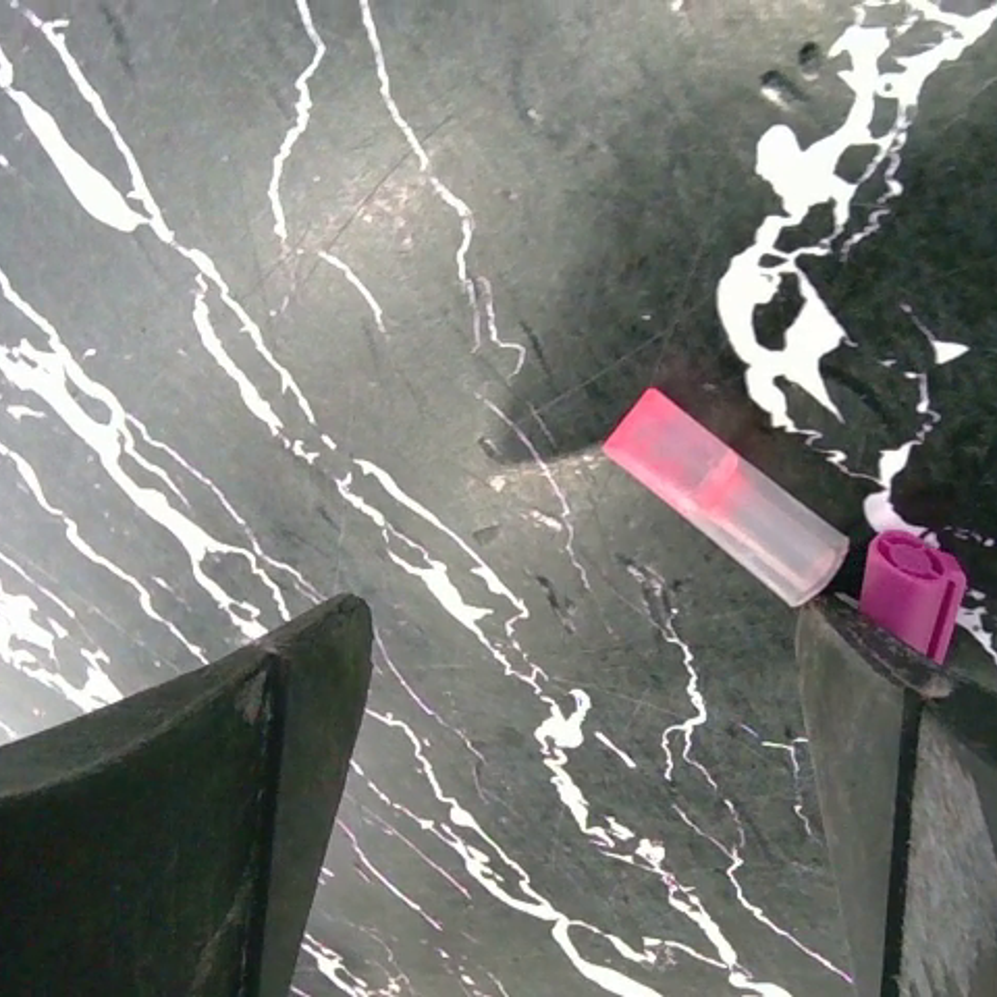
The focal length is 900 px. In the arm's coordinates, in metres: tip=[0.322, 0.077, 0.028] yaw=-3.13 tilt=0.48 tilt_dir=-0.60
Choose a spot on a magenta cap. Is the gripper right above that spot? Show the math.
Magenta cap: pixel (914, 580)
Spot straight below the gripper: (616, 560)
Gap right in the image ~ 0.050 m
Gap up in the image ~ 0.016 m (measured in the arm's xy plane; from this camera angle, the point appears below the landing spot)
Image right, in the arm's axes = (cos(yaw), sin(yaw)) = (cos(-3.13), sin(-3.13)) = (-1.000, -0.012)
Image up, in the arm's axes = (-sin(yaw), cos(yaw)) = (0.012, -1.000)
Move = gap right * image right + gap up * image up = 0.050 * (-1.000, -0.012) + 0.016 * (0.012, -1.000) = (-0.050, -0.017) m
New position = tip + move = (0.322, 0.077) + (-0.050, -0.017) = (0.272, 0.060) m
Length of the move = sqrt((-0.050)**2 + (-0.017)**2) = 0.053 m
Lined up (within 0.02 m)? 0.053 >= 0.02, so no
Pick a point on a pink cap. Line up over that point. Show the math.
Pink cap: pixel (769, 530)
Spot straight below the gripper: (616, 560)
Gap right in the image ~ 0.028 m
Gap up in the image ~ 0.020 m
Image right, in the arm's axes = (cos(yaw), sin(yaw)) = (cos(-3.13), sin(-3.13)) = (-1.000, -0.012)
Image up, in the arm's axes = (-sin(yaw), cos(yaw)) = (0.012, -1.000)
Move = gap right * image right + gap up * image up = 0.028 * (-1.000, -0.012) + 0.020 * (0.012, -1.000) = (-0.028, -0.020) m
New position = tip + move = (0.322, 0.077) + (-0.028, -0.020) = (0.294, 0.057) m
Length of the move = sqrt((-0.028)**2 + (-0.020)**2) = 0.034 m
Lined up before the move (within 0.02 m)? 0.034 >= 0.02, so no
